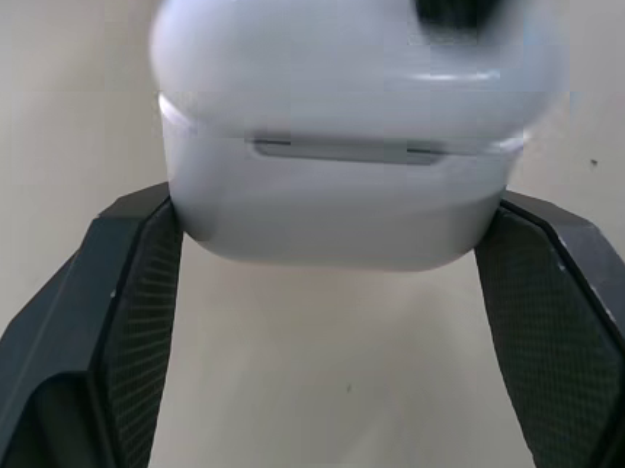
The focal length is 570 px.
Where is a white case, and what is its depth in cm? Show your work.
Location: (340, 135)
Edges: (160, 106), (527, 131)
Size in pixels = √((527 - 160)² + (131 - 106)²) = 368 px
True size ≈ 4.6 cm
Distance = focal length × true size / size in pixels = 570 × 4.6 / 368 = 7.1 cm
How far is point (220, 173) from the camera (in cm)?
7.7
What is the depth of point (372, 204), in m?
0.08
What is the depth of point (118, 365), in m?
0.06
